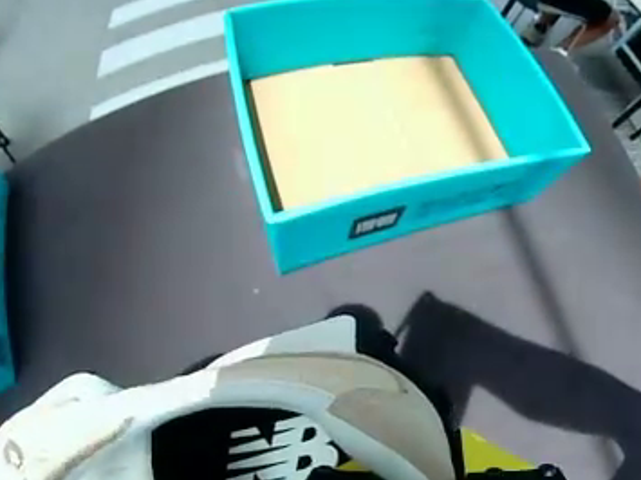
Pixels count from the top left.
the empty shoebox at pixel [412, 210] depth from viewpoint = 15 inches.
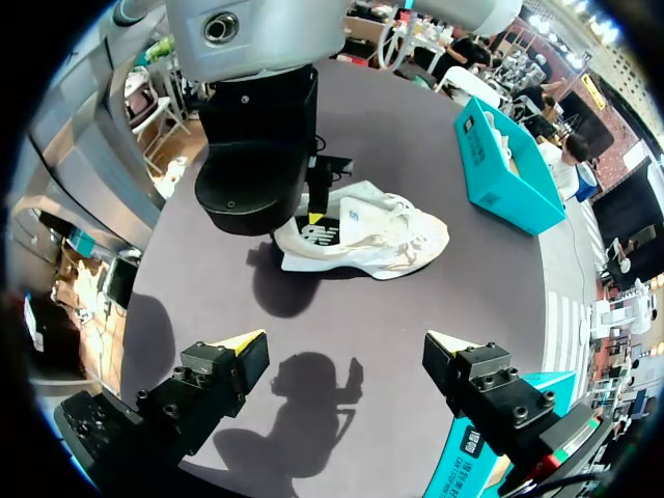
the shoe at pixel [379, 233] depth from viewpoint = 11 inches.
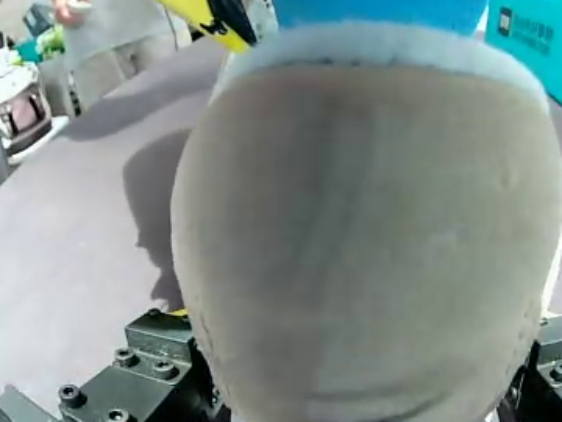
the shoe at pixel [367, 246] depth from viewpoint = 2 inches.
